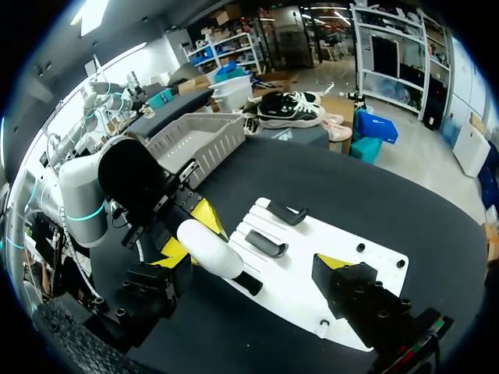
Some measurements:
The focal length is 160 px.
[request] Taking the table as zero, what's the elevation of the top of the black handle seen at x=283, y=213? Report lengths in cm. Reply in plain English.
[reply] Measured up from the table, the highest point of the black handle seen at x=283, y=213 is at 4.3 centimetres.
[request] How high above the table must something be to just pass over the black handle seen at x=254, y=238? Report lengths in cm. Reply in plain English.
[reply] Measured up from the table, the highest point of the black handle seen at x=254, y=238 is at 4.2 centimetres.
